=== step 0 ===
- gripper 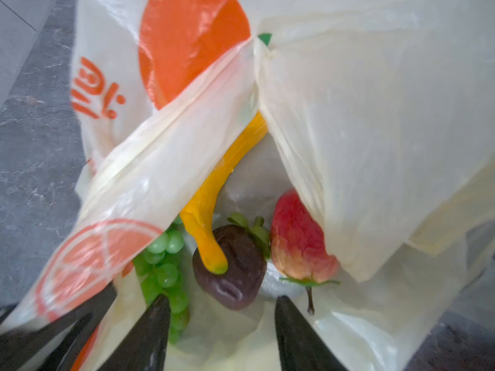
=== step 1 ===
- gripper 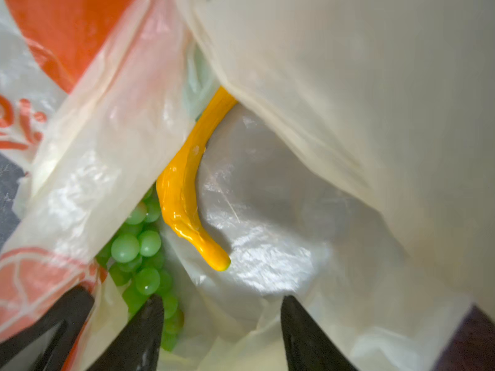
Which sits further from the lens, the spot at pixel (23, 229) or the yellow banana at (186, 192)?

the yellow banana at (186, 192)

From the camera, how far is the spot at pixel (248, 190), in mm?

about 169 millimeters

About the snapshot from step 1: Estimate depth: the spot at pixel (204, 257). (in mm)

about 158 millimeters

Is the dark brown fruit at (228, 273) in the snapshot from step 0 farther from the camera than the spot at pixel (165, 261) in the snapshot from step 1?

no

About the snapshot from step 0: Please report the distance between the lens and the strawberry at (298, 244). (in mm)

about 151 millimeters

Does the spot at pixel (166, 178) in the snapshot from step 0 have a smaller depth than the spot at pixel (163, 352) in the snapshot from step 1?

yes

